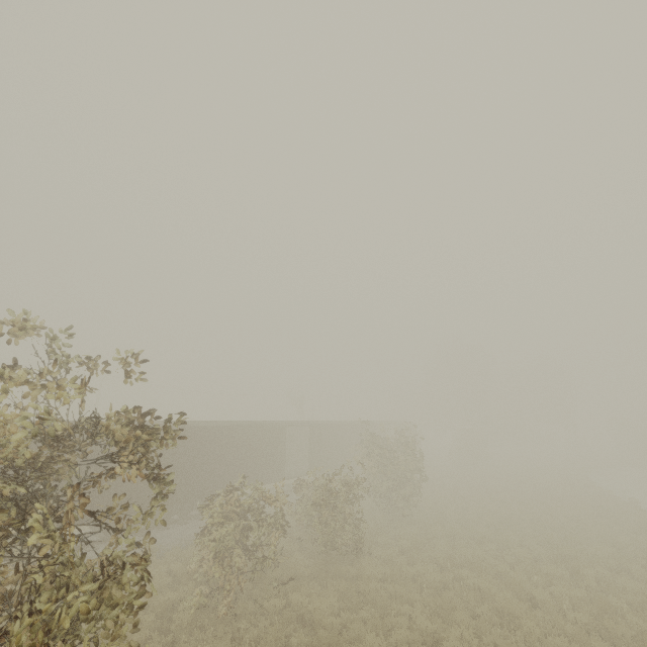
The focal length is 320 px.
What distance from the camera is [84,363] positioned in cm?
601

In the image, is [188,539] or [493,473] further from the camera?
[493,473]

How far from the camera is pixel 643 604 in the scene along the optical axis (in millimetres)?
9727

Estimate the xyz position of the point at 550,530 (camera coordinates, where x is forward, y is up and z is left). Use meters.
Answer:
(17.20, -10.99, -12.07)

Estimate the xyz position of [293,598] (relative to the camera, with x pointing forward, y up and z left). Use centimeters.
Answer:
(970, -826, 89)

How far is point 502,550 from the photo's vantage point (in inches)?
549

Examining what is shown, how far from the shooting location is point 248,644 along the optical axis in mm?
8438

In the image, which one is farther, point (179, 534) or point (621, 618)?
point (179, 534)

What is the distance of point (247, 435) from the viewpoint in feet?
66.4

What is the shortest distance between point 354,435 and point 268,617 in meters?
22.3

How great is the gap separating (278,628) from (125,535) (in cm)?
720

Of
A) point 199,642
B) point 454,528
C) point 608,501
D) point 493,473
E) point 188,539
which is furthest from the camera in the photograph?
point 493,473

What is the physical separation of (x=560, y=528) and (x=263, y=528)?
50.6 feet

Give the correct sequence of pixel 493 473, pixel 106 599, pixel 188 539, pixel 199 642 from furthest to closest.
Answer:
pixel 493 473, pixel 188 539, pixel 199 642, pixel 106 599

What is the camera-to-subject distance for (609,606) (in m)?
9.28

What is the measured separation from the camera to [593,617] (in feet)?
30.8

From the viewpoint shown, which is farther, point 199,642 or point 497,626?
point 497,626
